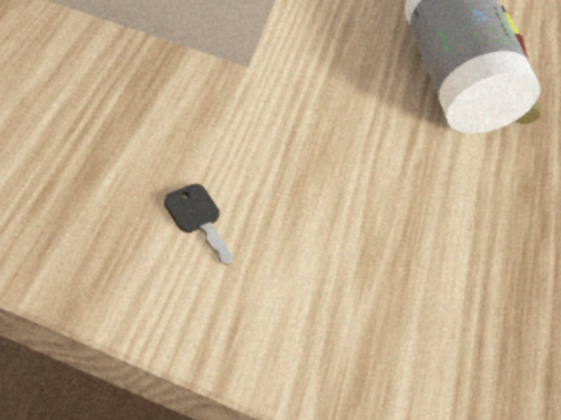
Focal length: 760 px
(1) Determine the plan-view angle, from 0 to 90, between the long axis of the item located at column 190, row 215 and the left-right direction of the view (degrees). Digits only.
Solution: 55
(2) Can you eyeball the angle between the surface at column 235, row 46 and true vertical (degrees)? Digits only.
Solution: 0
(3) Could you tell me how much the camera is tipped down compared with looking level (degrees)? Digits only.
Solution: 52
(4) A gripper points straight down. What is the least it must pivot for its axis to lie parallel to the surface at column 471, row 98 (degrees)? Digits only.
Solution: 0
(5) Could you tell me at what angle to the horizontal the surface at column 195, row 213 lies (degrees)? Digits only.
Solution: 0
